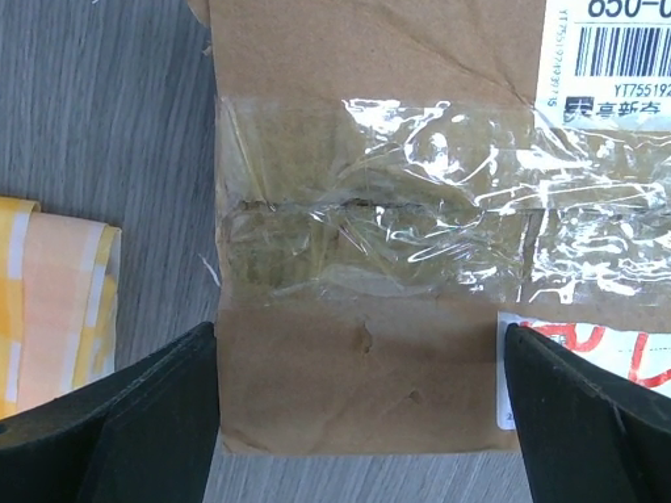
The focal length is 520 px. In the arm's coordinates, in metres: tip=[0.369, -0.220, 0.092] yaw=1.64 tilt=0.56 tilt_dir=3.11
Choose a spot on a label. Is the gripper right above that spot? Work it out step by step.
Label: pixel (663, 42)
Where the gripper would land: (366, 335)
Offset right in the image ≈ 0.068 m
Offset up in the image ≈ 0.078 m
Image right, in the arm's axes = (cos(yaw), sin(yaw)) = (cos(1.64), sin(1.64)) = (-0.069, 0.998)
Image up, in the arm's axes = (-sin(yaw), cos(yaw)) = (-0.998, -0.069)
Move = offset right × image right + offset up × image up = 0.068 × (-0.069, 0.998) + 0.078 × (-0.998, -0.069) = (-0.083, 0.062) m
Target = tip + move = (0.369, -0.220) + (-0.083, 0.062) = (0.286, -0.158) m
Distance to move = √((-0.083)² + 0.062²) = 0.104 m
Lined up (within 0.02 m)? 0.104 ≥ 0.02, so no
